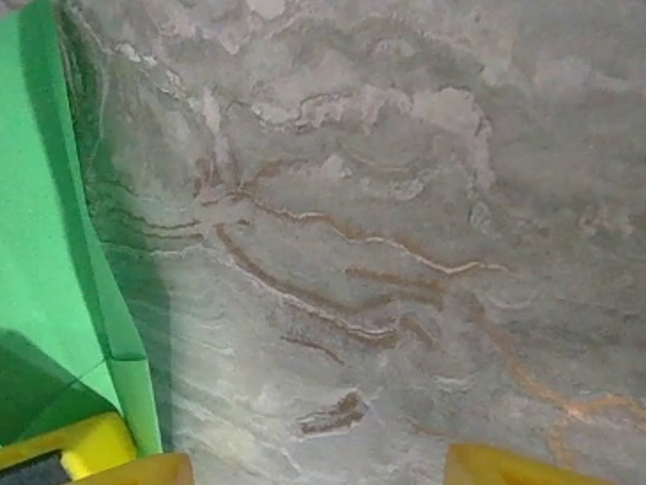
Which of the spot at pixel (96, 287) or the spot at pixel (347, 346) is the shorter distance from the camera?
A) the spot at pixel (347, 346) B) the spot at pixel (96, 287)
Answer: A
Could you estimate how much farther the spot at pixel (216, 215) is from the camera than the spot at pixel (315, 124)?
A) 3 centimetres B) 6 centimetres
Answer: A
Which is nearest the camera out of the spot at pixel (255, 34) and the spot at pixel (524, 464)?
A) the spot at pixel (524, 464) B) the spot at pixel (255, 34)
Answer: A
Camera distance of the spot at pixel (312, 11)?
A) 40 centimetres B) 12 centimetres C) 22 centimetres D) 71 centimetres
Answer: B
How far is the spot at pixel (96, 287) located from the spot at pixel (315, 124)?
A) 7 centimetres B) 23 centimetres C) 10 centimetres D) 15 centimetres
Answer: C
